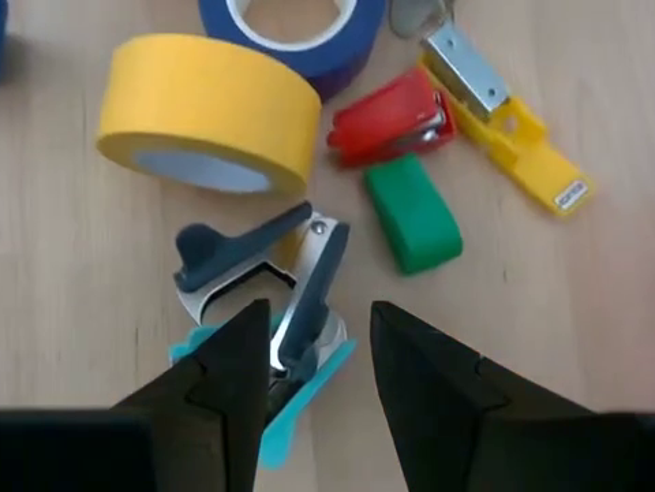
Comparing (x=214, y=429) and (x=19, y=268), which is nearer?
(x=214, y=429)

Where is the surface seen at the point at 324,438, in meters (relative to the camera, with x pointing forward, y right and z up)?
(0.150, -0.001, -0.065)

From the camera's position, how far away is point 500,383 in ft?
0.23

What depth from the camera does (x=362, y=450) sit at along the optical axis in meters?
0.15

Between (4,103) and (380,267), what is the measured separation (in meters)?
0.15

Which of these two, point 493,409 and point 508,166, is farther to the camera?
point 508,166

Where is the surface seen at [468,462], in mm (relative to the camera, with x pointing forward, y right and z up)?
(65, 20, -31)

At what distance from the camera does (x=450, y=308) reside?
157 mm

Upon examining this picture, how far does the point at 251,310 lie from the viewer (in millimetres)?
95

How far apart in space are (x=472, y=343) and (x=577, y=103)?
95mm

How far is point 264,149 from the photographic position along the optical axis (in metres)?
0.11

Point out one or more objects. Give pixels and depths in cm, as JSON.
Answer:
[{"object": "yellow tape", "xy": [209, 118], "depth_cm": 9.9}, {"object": "red stapler", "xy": [393, 118], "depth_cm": 13.6}, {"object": "stapler remover", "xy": [251, 253], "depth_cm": 13.2}]

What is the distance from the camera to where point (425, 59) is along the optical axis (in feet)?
0.51

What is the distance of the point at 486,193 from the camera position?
0.16m

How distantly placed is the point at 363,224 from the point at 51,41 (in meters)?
0.14

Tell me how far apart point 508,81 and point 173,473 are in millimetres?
172

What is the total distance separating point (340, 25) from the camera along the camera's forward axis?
140mm

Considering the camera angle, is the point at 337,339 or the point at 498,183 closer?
the point at 337,339
